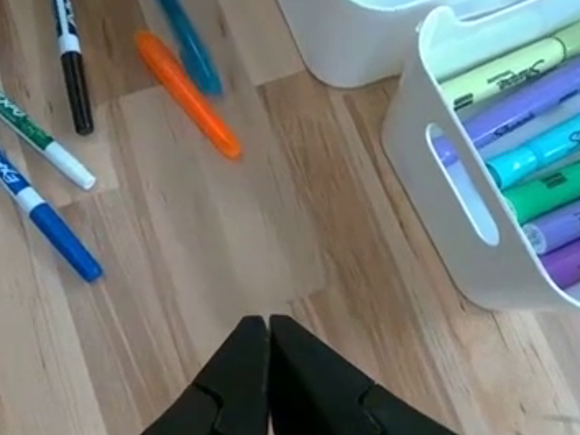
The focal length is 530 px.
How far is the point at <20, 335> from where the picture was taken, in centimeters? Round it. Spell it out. Twenty-five centimetres
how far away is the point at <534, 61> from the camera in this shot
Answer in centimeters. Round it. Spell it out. Thirty centimetres
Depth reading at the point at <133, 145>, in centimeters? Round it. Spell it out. Twenty-eight centimetres
